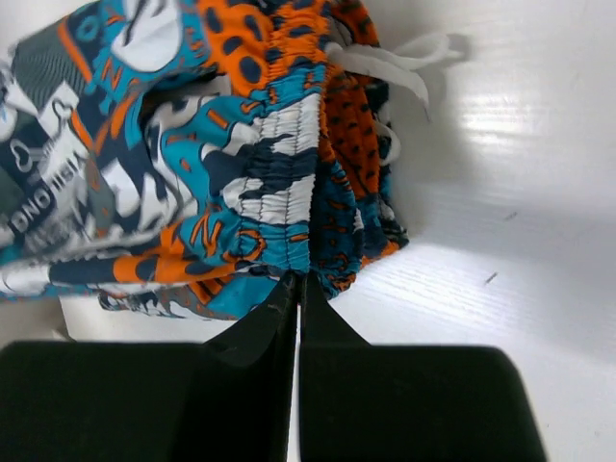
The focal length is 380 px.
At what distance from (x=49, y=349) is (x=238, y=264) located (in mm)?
113

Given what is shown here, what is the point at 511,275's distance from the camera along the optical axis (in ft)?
0.64

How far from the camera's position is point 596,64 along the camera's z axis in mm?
152

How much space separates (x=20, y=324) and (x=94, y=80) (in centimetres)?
76.6

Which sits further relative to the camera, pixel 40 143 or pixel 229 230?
pixel 40 143

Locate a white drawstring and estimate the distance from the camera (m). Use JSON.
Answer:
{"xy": [385, 63], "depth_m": 0.180}

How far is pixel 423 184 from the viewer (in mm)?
210

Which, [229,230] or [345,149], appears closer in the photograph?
[229,230]

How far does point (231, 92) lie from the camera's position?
15.4 cm

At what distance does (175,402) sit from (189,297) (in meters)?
0.16

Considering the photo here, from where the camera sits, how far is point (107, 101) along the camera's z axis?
18.8 centimetres

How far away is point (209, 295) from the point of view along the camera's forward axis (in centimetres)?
17.8

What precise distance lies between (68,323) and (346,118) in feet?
2.52

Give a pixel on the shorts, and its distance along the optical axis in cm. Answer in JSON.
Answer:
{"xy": [241, 173], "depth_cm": 14.5}

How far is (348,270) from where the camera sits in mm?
163

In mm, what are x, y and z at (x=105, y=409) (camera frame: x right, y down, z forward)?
(-17, 15, 31)

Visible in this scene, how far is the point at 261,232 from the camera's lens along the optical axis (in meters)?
0.14

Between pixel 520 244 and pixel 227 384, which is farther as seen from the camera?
pixel 520 244

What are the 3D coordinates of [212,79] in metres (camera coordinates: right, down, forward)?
(-0.045, -0.063, 0.160)
